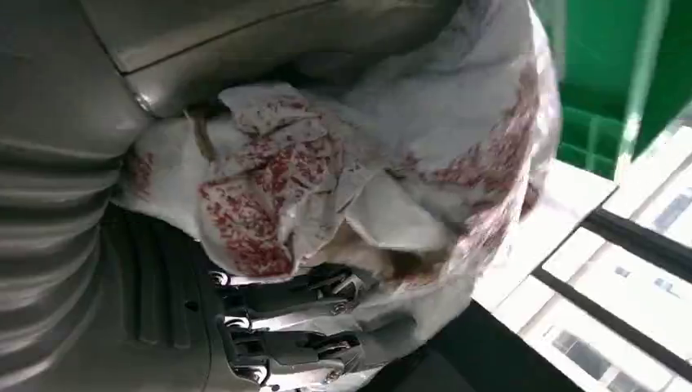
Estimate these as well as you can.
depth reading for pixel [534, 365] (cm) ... 23.6
